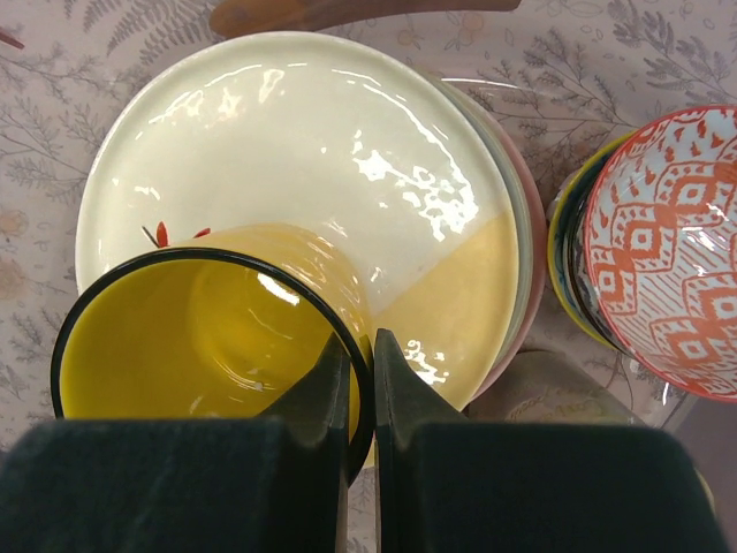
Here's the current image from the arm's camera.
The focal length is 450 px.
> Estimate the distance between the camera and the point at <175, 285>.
149mm
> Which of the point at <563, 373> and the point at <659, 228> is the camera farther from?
The point at <563, 373>
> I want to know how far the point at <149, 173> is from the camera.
212mm
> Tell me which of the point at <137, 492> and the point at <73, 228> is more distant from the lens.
The point at <73, 228>
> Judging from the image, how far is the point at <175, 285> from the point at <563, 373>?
213mm
